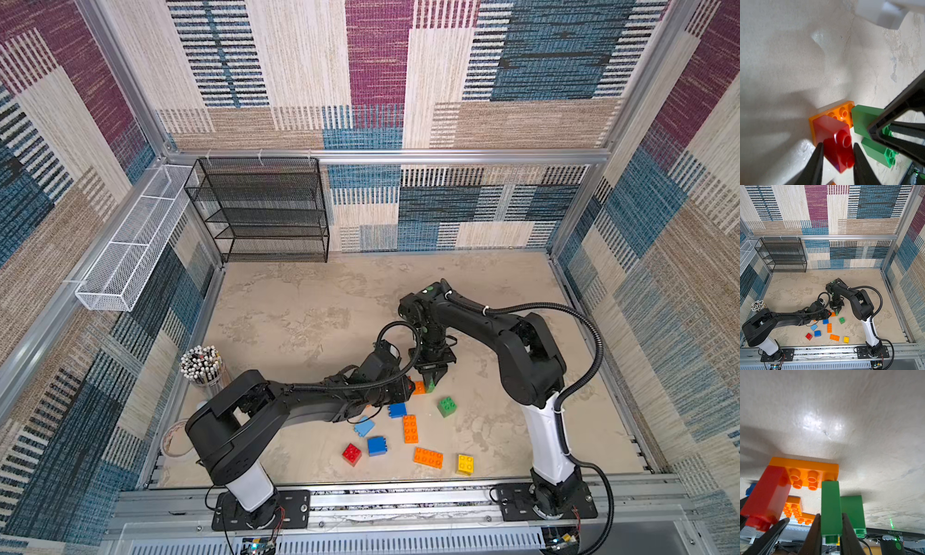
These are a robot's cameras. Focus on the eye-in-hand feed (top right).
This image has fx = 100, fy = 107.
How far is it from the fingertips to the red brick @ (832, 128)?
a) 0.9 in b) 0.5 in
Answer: a) 0.9 in
